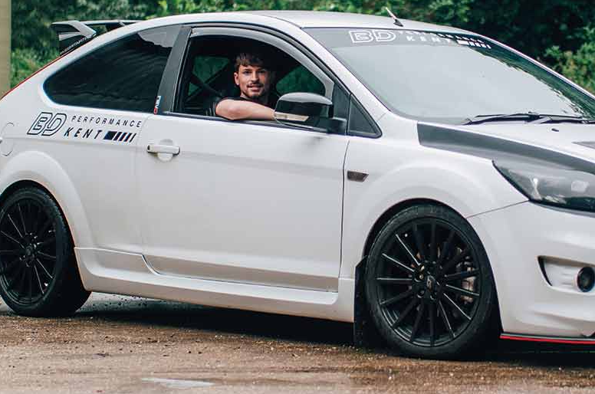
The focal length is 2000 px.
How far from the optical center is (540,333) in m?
9.00

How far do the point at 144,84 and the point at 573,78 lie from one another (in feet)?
43.4

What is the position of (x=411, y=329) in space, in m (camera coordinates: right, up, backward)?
(0.54, -0.63, -9.46)

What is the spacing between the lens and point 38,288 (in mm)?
11947

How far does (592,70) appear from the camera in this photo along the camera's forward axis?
27715 mm

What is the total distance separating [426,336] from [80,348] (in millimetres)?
1901

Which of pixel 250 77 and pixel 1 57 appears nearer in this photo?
pixel 250 77

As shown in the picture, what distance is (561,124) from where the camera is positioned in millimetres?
10037

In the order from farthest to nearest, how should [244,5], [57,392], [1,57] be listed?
[244,5]
[1,57]
[57,392]

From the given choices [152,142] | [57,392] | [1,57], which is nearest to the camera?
[57,392]

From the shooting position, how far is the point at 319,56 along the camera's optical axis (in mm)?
10350

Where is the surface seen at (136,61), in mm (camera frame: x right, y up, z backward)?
(-935, 787, -11660)

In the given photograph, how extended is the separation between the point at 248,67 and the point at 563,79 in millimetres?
1815

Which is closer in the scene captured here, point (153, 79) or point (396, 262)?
point (396, 262)

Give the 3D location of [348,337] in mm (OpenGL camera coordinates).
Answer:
(273, -754, -10738)

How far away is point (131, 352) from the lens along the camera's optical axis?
10008 mm

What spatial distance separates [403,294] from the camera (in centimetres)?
948

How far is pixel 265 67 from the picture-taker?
11.2 m

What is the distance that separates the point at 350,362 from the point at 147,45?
305 cm

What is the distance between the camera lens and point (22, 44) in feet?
138

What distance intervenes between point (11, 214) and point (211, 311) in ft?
4.56

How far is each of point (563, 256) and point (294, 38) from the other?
2.43 metres

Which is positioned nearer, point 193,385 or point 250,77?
point 193,385
